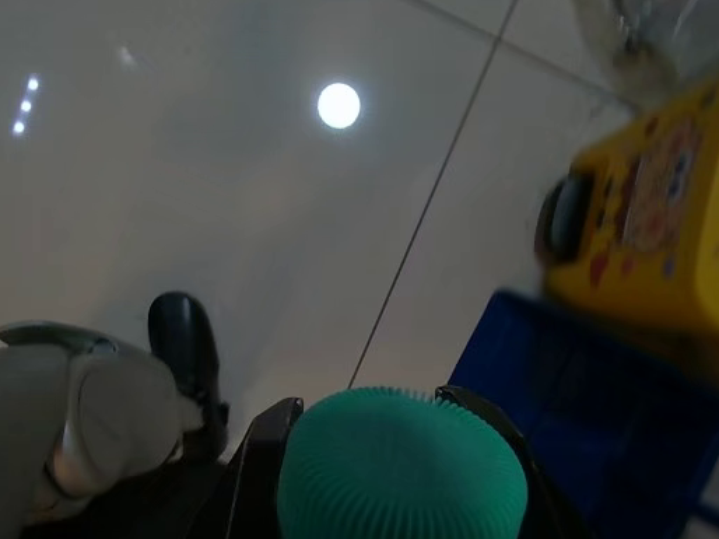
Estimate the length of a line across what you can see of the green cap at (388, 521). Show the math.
Physical size ≈ 2.8 cm
Edges: (277, 521), (522, 523)
Apparent size = √((522 - 277)² + (523 - 521)²) = 245 px
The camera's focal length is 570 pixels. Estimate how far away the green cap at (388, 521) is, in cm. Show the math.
Distance = focal length × physical size / apparent size = 570 × 2.8 / 245 = 6.5 cm
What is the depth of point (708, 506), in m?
0.554
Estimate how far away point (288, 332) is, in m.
0.655
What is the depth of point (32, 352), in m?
0.272
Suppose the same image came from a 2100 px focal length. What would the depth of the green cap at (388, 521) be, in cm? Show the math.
Distance = focal length × physical size / apparent size = 2100 × 2.8 / 245 = 24.0 cm
